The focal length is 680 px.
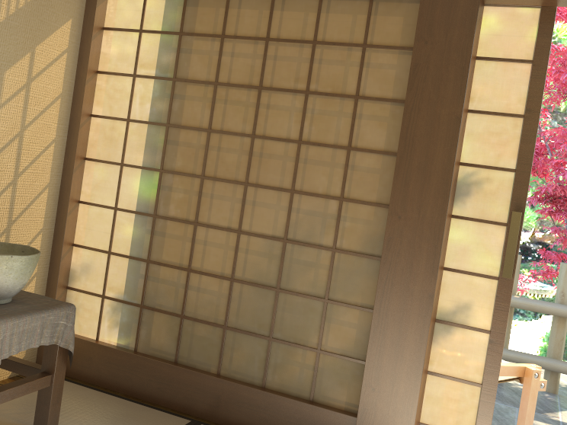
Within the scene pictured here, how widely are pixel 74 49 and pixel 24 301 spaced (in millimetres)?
1512

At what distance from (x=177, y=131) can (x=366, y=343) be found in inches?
58.0

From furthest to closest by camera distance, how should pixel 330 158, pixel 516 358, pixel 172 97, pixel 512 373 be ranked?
pixel 516 358, pixel 512 373, pixel 172 97, pixel 330 158

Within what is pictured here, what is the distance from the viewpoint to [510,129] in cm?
313

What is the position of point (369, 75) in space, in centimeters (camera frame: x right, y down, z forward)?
(42, -66, 324)

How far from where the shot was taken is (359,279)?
129 inches

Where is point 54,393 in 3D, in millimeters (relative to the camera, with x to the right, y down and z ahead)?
(-1011, 798, 2977)

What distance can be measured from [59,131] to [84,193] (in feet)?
1.25

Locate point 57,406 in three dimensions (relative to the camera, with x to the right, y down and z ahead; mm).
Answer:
(-1009, 865, 3015)

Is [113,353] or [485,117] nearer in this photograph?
[485,117]

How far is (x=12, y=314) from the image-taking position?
267 cm

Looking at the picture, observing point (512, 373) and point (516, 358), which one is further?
point (516, 358)

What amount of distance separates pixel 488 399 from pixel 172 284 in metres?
1.66

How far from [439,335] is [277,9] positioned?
1791 millimetres

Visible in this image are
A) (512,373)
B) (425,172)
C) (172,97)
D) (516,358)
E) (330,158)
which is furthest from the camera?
(516,358)

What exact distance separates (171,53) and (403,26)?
1255 mm

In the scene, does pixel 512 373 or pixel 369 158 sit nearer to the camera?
pixel 369 158

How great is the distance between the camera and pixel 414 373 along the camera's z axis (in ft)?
10.1

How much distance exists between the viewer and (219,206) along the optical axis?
353 centimetres

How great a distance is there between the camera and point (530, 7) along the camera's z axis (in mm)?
3095

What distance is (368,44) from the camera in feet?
10.6

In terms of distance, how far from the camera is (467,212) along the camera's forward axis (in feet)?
10.5

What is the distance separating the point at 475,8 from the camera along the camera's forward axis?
2.98 m
